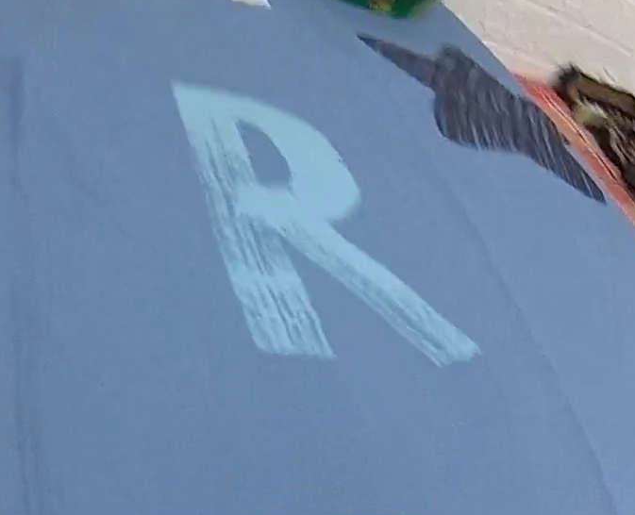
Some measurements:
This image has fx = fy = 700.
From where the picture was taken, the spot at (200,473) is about 22.5cm away.
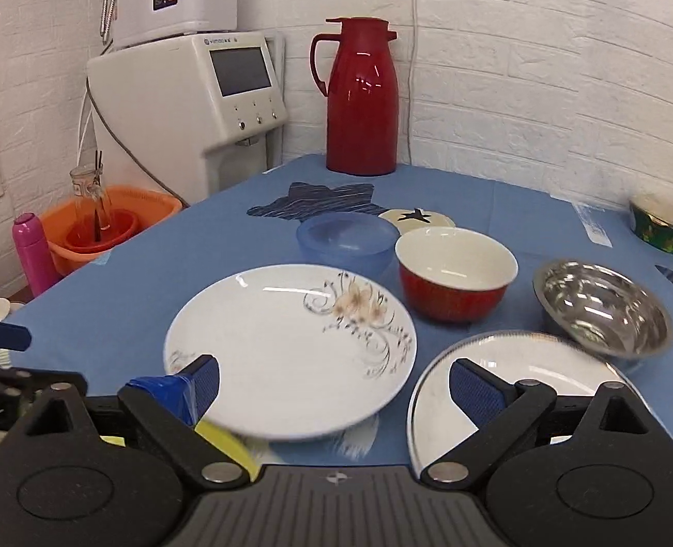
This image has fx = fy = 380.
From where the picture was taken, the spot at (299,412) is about 24.5cm away.
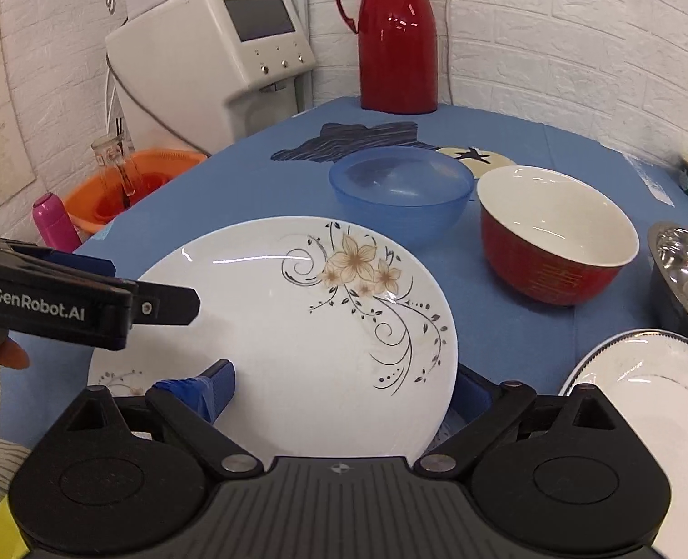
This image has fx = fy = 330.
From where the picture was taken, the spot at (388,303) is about 15.6cm away.
